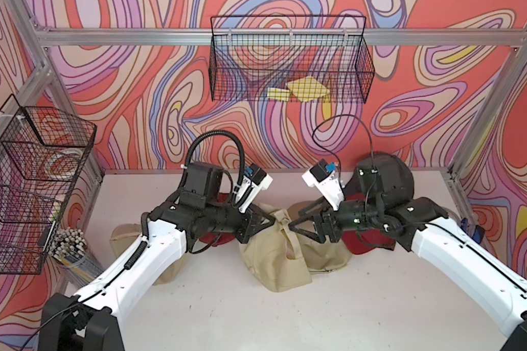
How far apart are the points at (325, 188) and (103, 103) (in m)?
0.730
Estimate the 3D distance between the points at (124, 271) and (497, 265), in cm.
49.8
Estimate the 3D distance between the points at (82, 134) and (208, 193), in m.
0.417
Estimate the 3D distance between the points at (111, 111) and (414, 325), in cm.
101.7
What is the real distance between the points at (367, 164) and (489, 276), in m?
0.250
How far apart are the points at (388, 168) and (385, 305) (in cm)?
46.4
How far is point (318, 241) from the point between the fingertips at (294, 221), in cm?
8.0
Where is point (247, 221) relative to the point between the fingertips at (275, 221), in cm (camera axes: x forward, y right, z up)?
-9.1, -5.6, 0.5
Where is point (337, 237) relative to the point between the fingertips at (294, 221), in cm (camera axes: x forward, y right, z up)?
-7.3, 7.5, -2.8
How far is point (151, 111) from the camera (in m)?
1.102
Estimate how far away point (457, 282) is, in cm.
53.3
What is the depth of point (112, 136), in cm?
116.1
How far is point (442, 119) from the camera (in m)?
1.127
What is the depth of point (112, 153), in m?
1.211
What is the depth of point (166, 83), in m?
1.035
